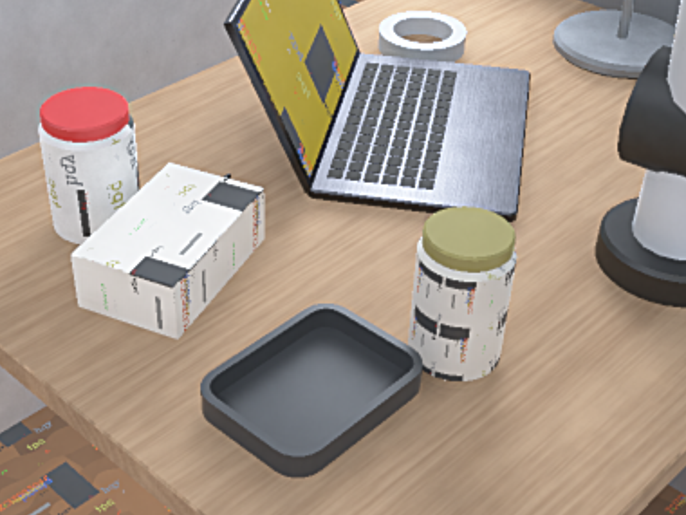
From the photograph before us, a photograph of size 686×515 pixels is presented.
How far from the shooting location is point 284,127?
43.42 inches

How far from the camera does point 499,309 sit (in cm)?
88.7

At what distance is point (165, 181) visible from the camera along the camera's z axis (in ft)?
3.443

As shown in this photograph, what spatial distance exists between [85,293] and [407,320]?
0.288 m

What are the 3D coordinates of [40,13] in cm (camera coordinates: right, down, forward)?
(-42.8, -34.4, 156.0)

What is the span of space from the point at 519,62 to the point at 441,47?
0.103 m

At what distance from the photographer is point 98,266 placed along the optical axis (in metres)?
0.947

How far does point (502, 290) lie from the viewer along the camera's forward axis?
87.6cm

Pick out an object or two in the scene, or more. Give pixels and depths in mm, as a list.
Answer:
- jar (87, 158): 997 mm
- tray (311, 389): 909 mm
- laptop (372, 100): 1285 mm

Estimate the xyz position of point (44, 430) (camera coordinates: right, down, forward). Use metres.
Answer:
(-0.514, 0.298, 1.866)

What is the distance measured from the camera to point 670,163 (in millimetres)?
963

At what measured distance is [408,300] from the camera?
1.012 meters

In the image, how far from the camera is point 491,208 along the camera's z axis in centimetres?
111.6

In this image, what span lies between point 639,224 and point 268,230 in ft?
1.157
